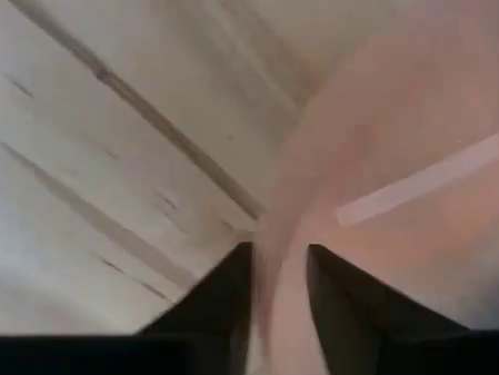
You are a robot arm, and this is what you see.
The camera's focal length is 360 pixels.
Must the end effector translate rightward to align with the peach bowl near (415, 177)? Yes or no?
Yes

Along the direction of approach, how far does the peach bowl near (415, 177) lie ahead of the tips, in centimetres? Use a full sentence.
The forward distance from the fingertips along the gripper's axis to the peach bowl near (415, 177) is 5.4 centimetres.

